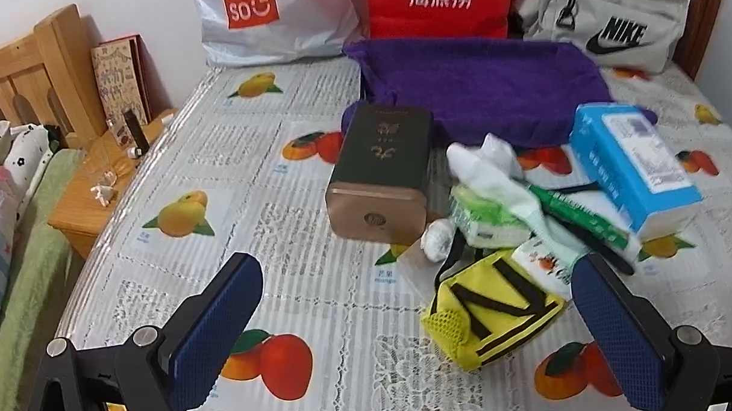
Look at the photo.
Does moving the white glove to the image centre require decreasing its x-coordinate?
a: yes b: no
a: yes
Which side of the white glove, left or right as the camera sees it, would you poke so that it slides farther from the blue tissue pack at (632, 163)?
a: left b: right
b: right
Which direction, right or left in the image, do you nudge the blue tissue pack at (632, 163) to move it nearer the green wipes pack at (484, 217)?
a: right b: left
b: left
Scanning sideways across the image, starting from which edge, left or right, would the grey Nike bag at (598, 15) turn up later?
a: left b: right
a: left
